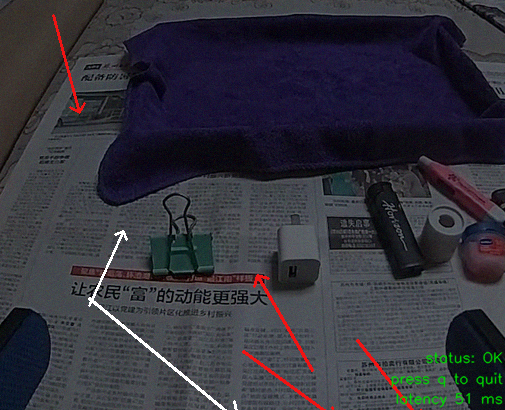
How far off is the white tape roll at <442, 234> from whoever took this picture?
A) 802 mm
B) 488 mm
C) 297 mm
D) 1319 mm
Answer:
C
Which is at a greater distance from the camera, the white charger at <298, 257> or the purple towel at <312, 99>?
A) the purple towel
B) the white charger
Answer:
A
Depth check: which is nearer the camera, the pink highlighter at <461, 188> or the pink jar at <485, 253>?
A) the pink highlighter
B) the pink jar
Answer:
B
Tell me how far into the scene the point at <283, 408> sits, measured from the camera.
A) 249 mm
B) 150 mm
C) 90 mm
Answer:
A
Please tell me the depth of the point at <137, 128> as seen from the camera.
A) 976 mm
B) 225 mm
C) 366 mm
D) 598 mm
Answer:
C
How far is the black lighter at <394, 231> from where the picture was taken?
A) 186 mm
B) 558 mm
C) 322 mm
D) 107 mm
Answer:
C
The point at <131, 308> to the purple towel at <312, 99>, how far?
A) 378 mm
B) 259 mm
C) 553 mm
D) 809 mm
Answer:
B
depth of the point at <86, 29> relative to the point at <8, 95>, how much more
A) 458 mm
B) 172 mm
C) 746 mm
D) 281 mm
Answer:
B
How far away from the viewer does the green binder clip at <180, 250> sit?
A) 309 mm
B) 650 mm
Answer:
A
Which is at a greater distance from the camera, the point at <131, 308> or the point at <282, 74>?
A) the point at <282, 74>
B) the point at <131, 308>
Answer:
A
